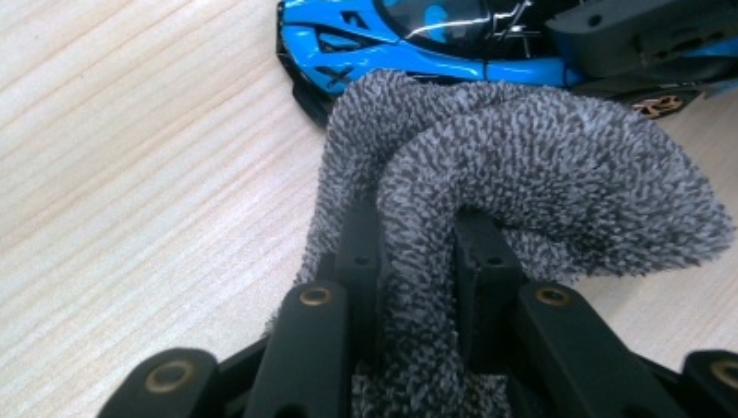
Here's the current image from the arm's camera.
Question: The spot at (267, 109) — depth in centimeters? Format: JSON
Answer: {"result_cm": 13.7}

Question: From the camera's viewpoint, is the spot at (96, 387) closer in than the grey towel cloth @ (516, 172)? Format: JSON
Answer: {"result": false}

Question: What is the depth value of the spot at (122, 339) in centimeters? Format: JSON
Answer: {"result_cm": 11.9}

